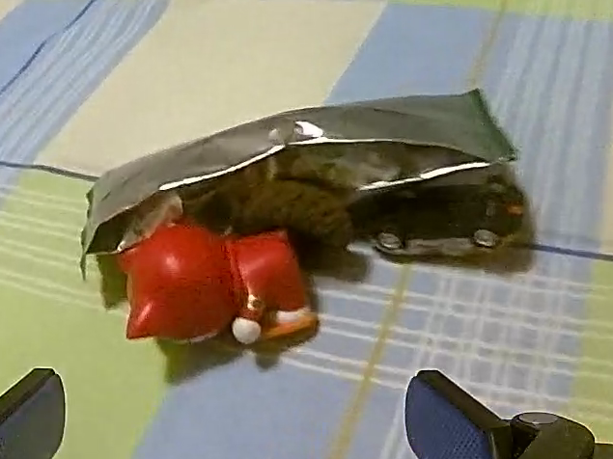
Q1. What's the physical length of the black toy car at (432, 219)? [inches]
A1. 2.8 inches.

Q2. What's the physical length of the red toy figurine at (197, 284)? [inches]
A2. 2.7 inches.

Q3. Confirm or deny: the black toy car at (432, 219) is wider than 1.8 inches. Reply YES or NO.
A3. NO.

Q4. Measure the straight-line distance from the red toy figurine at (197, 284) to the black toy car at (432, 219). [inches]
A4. 3.8 inches.

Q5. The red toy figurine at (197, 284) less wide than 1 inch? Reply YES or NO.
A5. NO.

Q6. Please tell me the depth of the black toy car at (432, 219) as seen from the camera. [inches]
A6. 11.1 inches.

